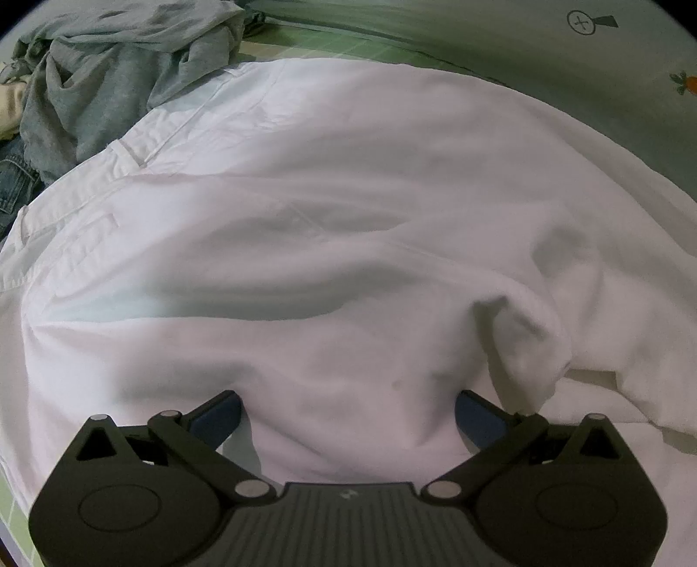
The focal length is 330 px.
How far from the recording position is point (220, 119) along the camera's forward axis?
0.788 feet

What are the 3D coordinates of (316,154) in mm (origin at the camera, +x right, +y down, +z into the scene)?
(-14, -94, 182)

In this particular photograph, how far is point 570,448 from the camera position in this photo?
63mm

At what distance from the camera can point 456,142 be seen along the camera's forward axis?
18.1 cm

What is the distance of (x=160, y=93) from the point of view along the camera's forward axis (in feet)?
0.70

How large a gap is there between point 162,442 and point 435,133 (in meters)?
0.22

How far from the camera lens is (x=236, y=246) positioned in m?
0.15

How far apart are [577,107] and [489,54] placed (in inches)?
4.63

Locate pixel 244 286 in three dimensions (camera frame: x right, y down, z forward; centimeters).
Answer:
(-4.3, -1.0, 14.0)

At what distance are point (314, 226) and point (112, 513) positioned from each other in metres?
0.15

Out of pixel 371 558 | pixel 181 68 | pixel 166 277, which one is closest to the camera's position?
pixel 371 558

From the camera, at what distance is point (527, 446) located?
0.07 meters

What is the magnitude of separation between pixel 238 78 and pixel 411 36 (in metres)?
0.21

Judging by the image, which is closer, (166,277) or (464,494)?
(464,494)

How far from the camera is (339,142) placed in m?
0.18

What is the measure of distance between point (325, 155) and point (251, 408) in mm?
149

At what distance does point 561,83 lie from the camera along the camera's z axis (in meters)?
0.23

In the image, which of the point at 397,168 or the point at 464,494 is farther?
the point at 397,168

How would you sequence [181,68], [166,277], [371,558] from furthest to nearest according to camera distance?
[181,68], [166,277], [371,558]

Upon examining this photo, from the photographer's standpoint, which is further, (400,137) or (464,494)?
(400,137)

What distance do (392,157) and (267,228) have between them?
0.09 metres

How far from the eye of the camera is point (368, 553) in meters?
0.04

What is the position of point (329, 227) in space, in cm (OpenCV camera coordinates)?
(-0.5, -4.0, 15.8)
